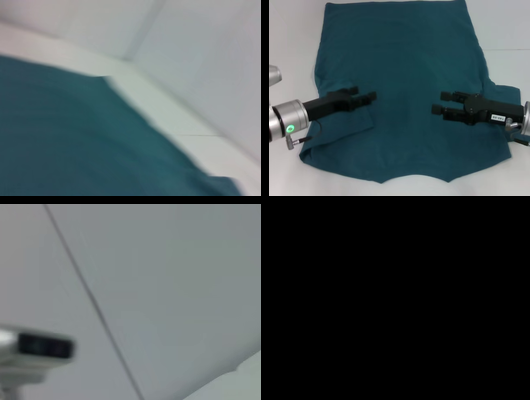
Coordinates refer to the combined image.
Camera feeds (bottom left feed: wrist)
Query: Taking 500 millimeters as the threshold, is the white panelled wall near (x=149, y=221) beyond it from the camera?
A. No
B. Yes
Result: B
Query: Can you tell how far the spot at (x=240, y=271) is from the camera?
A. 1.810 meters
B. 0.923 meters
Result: B
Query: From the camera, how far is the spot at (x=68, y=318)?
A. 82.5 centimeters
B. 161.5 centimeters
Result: A
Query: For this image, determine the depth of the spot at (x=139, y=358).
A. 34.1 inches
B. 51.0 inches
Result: A
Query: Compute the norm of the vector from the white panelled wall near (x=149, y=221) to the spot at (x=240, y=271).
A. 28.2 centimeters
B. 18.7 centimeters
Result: B
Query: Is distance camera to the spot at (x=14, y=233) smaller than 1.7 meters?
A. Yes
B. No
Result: A
